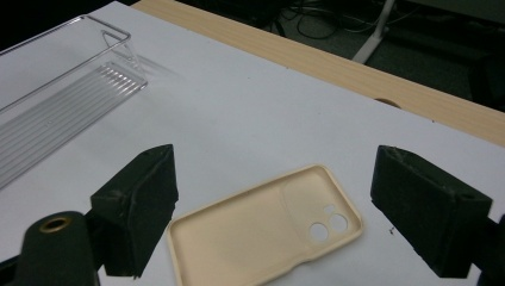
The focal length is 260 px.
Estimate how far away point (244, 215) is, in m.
0.25
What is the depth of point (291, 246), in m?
0.23
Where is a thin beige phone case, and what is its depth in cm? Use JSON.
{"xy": [268, 229], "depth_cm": 23.9}
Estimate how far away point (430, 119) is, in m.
0.34
